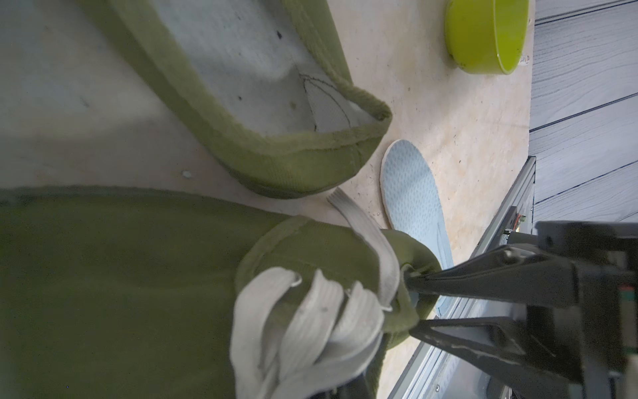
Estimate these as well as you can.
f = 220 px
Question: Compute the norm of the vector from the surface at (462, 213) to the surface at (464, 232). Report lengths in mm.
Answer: 37 mm.

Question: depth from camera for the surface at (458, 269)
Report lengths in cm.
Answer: 14.4 cm.

